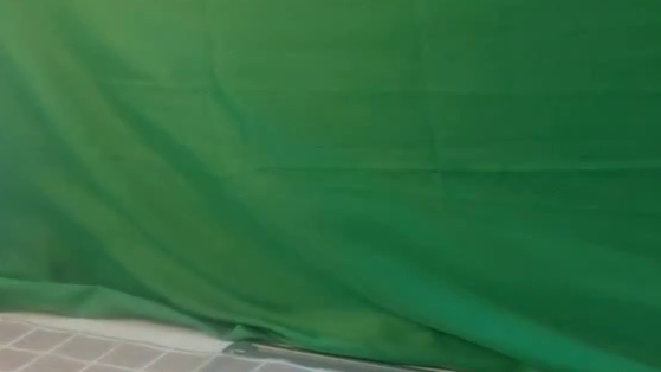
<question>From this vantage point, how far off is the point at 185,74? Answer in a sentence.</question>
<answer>The distance between the camera and the point at 185,74 comes out to 86.6 centimetres.</answer>
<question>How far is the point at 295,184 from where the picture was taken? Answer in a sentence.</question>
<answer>The distance from the camera to the point at 295,184 is 84.2 centimetres.</answer>
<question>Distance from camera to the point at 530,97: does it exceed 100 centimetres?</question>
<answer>No</answer>
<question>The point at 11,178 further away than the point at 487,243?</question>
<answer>Yes</answer>
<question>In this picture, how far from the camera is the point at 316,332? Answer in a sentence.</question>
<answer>Looking through the camera, the point at 316,332 is about 86.6 centimetres away.</answer>
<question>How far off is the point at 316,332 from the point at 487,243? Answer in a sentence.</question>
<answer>Measured in 3D, the distance from the point at 487,243 to the point at 316,332 is 17.4 centimetres.</answer>
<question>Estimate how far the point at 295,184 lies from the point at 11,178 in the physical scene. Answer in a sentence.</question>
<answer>The estimated distance from the point at 295,184 to the point at 11,178 is 30.0 centimetres.</answer>
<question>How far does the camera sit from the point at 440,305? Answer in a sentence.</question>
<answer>The range from the camera to the point at 440,305 is 80.4 centimetres.</answer>
